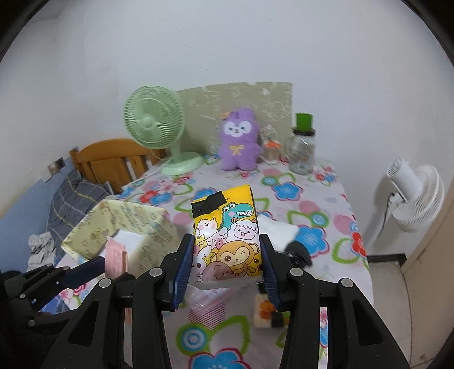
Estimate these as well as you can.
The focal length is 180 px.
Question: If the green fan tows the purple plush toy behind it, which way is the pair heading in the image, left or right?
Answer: left

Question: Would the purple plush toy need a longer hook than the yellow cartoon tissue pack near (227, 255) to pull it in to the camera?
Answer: yes

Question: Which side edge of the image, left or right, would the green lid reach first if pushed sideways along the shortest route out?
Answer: right

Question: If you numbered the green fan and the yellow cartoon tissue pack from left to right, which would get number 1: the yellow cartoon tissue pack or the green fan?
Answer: the green fan

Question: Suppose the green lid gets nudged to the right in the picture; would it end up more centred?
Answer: no

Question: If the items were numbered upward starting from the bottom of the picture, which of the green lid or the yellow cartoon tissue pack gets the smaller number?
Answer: the yellow cartoon tissue pack

